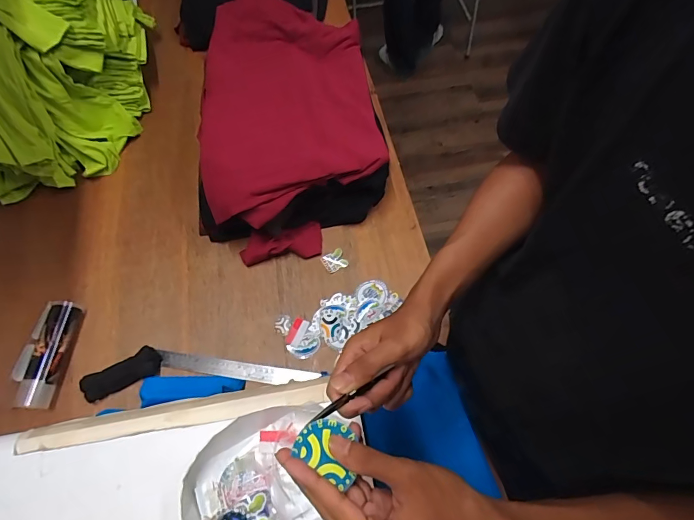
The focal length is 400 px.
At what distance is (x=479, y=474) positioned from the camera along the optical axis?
63.4 centimetres

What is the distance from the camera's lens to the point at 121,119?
890 mm

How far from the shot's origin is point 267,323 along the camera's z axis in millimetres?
730

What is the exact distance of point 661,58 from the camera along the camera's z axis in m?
0.25

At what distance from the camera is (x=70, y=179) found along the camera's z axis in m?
0.83

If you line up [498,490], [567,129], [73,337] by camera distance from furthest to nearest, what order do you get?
[73,337] → [498,490] → [567,129]

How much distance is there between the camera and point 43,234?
0.80 m

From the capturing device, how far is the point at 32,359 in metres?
0.66

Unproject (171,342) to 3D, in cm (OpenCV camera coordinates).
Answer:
(-31.7, 14.8, 70.6)

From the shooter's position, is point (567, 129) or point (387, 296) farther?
point (387, 296)

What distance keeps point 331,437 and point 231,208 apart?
471 millimetres

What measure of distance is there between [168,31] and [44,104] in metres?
0.43

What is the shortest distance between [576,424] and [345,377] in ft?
0.68

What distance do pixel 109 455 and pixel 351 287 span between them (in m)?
0.45

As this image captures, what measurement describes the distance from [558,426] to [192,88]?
3.357 feet

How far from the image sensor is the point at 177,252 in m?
0.79

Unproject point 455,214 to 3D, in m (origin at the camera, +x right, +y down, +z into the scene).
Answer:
(0.469, -0.196, 1.735)

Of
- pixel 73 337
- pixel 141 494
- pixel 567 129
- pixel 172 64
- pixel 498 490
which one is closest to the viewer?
pixel 567 129

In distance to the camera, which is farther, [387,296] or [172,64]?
[172,64]

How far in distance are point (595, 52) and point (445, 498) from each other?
0.33m

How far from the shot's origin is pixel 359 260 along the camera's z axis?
783mm

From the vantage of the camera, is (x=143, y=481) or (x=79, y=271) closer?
(x=143, y=481)

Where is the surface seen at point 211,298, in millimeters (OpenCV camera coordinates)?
(-258, 72, 746)
